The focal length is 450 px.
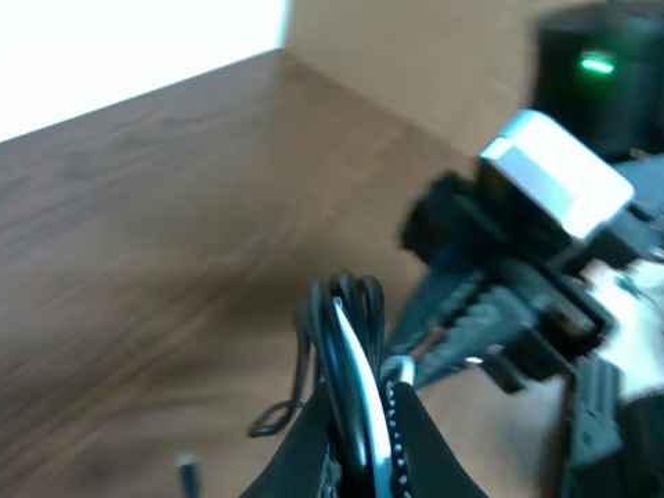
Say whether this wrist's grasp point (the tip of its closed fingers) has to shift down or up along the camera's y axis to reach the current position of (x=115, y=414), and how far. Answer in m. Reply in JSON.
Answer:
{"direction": "down", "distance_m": 0.105}

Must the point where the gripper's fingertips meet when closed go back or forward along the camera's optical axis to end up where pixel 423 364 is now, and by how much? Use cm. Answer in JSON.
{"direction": "forward", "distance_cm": 7.6}

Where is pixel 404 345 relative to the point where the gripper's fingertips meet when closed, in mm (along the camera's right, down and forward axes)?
(23, 4, 81)

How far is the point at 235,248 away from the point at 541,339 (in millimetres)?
418

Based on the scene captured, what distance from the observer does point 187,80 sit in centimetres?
77.5

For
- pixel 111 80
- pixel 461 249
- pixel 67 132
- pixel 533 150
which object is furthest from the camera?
pixel 111 80

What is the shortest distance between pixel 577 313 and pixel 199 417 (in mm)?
337

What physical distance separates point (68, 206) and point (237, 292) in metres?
0.213

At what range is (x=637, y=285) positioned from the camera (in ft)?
7.821

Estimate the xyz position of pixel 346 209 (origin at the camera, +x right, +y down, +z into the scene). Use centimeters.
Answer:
(2.3, -5.8, 66.3)

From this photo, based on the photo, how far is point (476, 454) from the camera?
45.0 centimetres

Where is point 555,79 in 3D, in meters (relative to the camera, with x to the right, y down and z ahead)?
(0.100, -0.076, 0.192)

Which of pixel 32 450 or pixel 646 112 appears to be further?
pixel 32 450

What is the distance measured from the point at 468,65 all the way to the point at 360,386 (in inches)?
33.08

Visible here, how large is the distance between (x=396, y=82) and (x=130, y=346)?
69.2 centimetres

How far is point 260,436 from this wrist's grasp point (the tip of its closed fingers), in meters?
0.347

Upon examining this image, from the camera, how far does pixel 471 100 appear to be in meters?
0.830

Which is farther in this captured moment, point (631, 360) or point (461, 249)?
point (631, 360)

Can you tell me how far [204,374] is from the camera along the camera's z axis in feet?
1.420

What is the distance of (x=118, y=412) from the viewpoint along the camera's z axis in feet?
1.281

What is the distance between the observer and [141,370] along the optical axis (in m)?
0.421

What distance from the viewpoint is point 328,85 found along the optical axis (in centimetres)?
92.1

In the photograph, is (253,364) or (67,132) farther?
(67,132)

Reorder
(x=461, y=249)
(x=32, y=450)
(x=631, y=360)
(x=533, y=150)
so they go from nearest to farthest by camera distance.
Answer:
(x=533, y=150) → (x=461, y=249) → (x=32, y=450) → (x=631, y=360)

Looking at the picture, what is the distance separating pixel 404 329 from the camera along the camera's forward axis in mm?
178

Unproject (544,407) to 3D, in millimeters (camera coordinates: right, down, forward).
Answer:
(253, 188, 514)

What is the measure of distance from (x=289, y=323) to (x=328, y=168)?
30.8 centimetres
